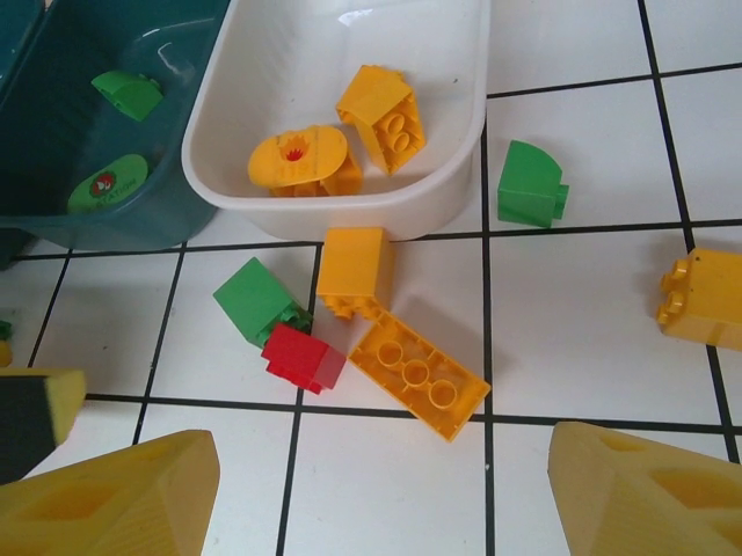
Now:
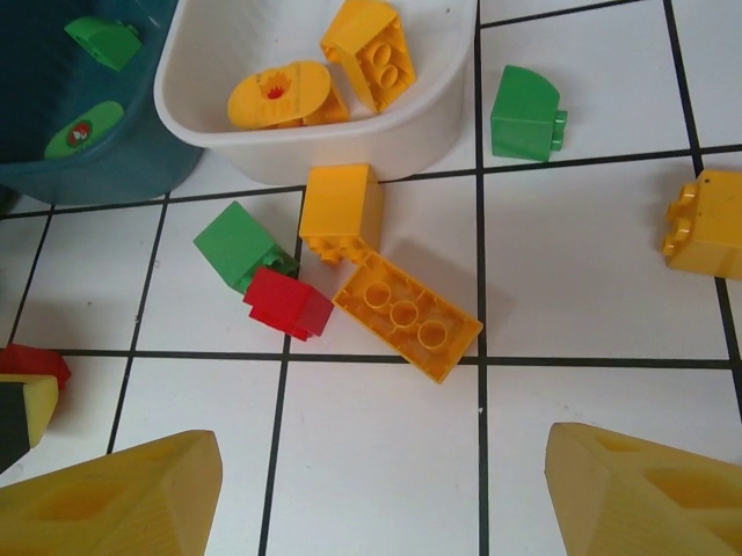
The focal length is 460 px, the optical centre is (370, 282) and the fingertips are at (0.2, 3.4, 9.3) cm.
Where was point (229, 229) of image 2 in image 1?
[248, 285]
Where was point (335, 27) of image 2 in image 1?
[351, 95]
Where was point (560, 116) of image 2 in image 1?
[562, 190]
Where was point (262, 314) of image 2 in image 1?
[279, 369]
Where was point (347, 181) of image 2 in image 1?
[362, 244]
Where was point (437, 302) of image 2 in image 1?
[447, 363]
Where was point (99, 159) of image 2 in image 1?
[125, 215]
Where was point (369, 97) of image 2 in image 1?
[382, 160]
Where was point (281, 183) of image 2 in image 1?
[297, 239]
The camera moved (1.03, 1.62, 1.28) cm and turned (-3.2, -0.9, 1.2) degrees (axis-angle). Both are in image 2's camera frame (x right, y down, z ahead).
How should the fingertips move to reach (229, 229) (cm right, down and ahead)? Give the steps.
In image 1: (248, 285)
Lens distortion: small
Corrected for the turn = (248, 285) rotated by (3.2, 0.9, -1.2) degrees = (255, 262)
Parallax in y = 262 - 229 = 33 px
Pixels from centre = 262 - 282 = -20 px
Depth = (focal length · move down - pixels from centre · move ahead) / parallax = (460 · 1.62 - (-20) · 1.28) / 33 = (745.2 - (-25.6)) / 33 = 770.8 / 33 = 23.4 cm
Right of the camera = (x - centre x) · depth / focal length = (229 - 370) · 23.4 / 460 = -7.2 cm
Down from the camera = (y - centre y) · depth / focal length = (229 - 282) · 23.4 / 460 = -2.7 cm
From the fingertips = (right, down, depth) - fingertips = (-7.2, -2.7, 23.4) - (0.2, 3.4, 9.3) = (-7.4, -6.1, 14.1) cm
If I closed now, would that point be between the fingertips? no
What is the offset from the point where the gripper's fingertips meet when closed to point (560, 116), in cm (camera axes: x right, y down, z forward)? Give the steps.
In image 1: (562, 190)
Lens distortion: small
Corrected for the turn = (562, 190) rotated by (3.2, 0.9, -1.2) degrees = (571, 158)
Parallax in y = 158 - 116 = 42 px
Pixels from centre = 158 - 282 = -124 px
Depth = (focal length · move down - pixels from centre · move ahead) / parallax = (460 · 1.62 - (-124) · 1.28) / 42 = (745.2 - (-158.72)) / 42 = 903.92 / 42 = 21.5 cm
Right of the camera ≈ 9.0 cm
Down from the camera ≈ -7.9 cm
From the fingertips = (right, down, depth) - fingertips = (9.0, -7.9, 21.5) - (0.2, 3.4, 9.3) = (8.8, -11.3, 12.2) cm
If I closed now, would that point be between the fingertips? no
